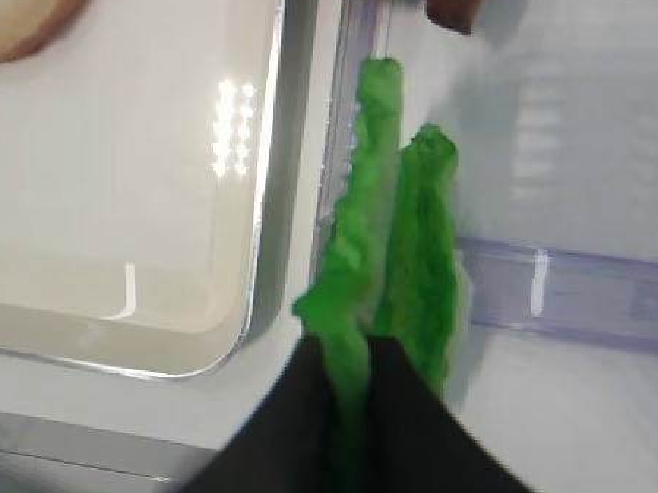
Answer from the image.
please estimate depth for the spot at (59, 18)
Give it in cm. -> Estimated at 25.4 cm.
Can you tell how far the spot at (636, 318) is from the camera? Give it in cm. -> The spot at (636, 318) sits about 26.4 cm away.
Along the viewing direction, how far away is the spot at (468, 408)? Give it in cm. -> Around 28.0 cm.
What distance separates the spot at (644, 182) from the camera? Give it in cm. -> Approximately 25.3 cm.
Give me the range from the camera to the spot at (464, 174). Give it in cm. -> Close to 26.2 cm.
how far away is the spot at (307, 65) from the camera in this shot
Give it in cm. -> The depth is 25.9 cm.
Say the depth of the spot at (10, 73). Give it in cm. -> 27.3 cm, roughly.
